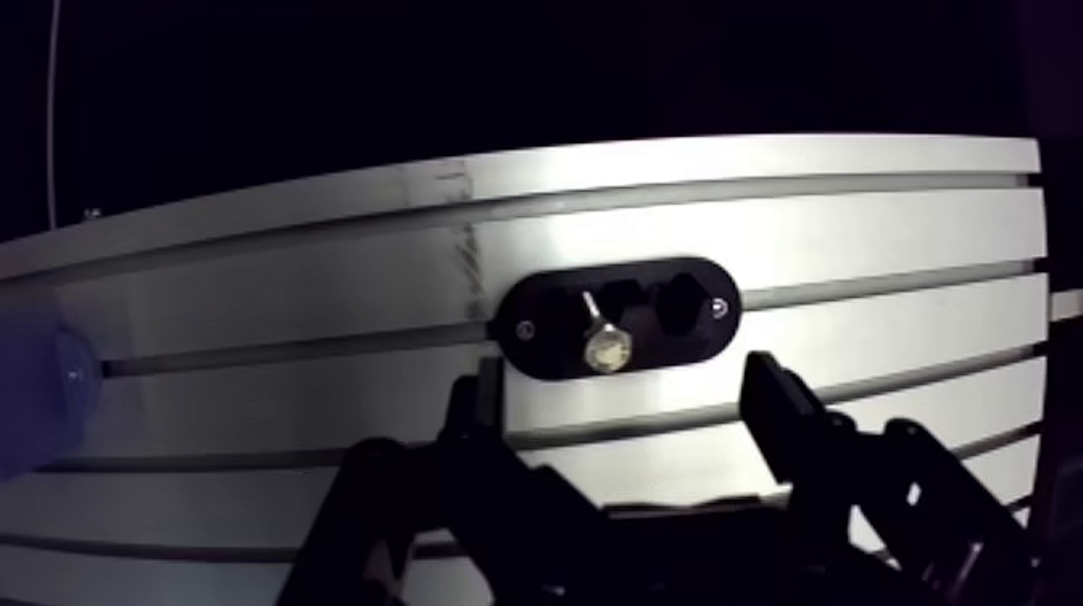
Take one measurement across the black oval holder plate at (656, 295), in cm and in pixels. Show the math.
Actual span ~ 10.6 cm
Edge pixels: (488, 333), (740, 305)
Span in the image = sqrt((740 - 488)**2 + (333 - 305)**2) = 254 px
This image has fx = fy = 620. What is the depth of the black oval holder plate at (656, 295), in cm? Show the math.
Depth = focal length * actual span / span in the image = 620 * 10.6 / 254 = 25.9 cm
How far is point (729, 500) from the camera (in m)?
0.27
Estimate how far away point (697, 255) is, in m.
0.26
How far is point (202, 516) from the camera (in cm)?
26.6
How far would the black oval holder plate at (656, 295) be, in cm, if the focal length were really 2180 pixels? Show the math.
Depth = focal length * actual span / span in the image = 2180 * 10.6 / 254 = 91.0 cm
